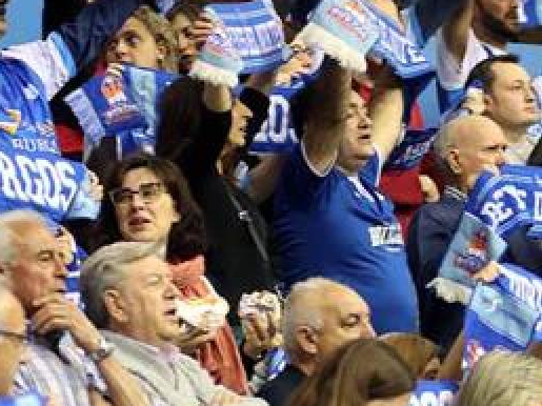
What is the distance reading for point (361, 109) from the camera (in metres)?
24.6

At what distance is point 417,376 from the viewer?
20308 millimetres

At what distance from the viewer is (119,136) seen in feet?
81.9

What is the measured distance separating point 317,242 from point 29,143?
1318mm

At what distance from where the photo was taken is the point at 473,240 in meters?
23.3

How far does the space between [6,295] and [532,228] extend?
7.66 metres

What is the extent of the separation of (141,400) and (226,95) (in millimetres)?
5409

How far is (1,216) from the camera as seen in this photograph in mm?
19500

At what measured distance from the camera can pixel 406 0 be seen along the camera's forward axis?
29121 millimetres

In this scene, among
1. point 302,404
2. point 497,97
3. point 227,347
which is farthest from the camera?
point 497,97

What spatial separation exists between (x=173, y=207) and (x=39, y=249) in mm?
3260

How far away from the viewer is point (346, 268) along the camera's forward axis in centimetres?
2451

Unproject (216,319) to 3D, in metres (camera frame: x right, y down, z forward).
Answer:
(-0.15, 0.32, 21.21)

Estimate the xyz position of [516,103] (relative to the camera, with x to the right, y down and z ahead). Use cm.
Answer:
(85, -34, 2641)

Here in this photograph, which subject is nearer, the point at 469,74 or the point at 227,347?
the point at 227,347

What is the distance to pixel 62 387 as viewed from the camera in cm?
1871

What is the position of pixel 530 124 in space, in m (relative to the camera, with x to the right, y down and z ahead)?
(0.91, -0.27, 26.71)

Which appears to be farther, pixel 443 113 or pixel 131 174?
pixel 443 113

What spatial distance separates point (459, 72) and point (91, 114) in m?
3.29

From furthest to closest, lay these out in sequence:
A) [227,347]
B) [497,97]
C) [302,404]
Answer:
[497,97]
[227,347]
[302,404]

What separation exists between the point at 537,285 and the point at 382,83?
3.32 metres

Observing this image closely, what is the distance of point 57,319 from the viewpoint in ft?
62.0

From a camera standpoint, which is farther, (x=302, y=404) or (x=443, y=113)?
(x=443, y=113)
